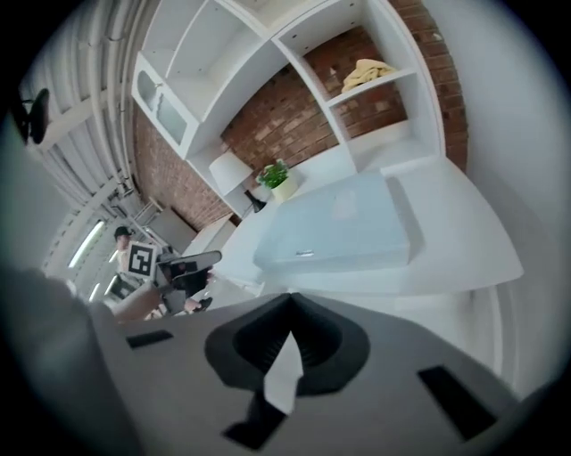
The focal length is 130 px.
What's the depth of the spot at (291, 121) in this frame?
59 centimeters
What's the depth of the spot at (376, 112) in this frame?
42 centimeters
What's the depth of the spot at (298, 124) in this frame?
59 centimeters
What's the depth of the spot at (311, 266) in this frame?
26 centimeters
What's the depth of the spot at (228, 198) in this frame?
77 centimeters
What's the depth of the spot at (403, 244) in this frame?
15 centimeters
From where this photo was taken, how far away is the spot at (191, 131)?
44 centimeters
